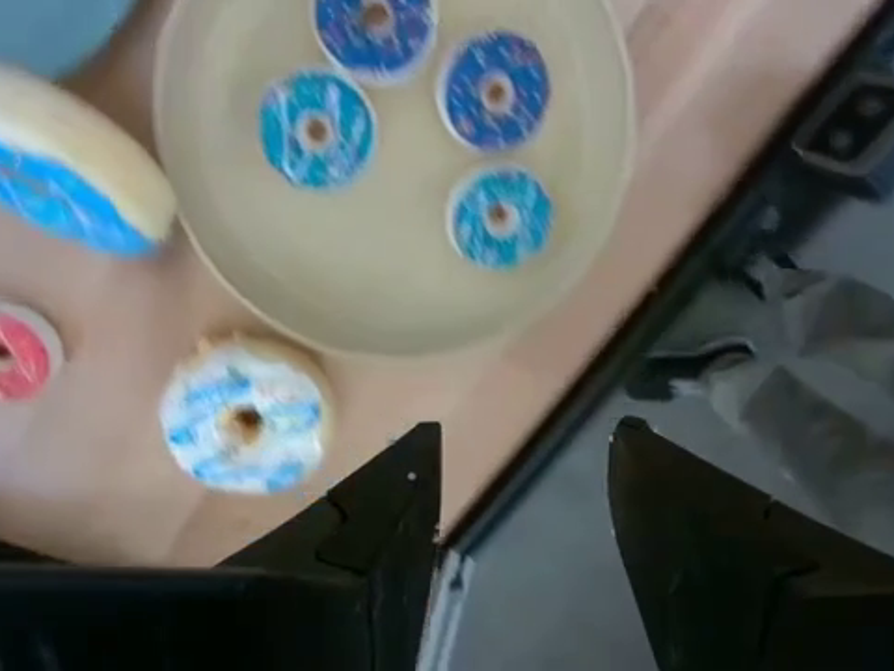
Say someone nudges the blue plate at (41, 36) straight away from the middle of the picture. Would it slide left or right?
left
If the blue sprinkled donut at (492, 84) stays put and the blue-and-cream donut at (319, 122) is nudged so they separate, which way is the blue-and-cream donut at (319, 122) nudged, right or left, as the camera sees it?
left
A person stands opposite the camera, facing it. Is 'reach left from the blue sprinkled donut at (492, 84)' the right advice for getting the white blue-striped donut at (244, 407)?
no
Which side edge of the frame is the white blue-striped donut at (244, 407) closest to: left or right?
left
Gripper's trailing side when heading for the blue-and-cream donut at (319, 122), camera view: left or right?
right
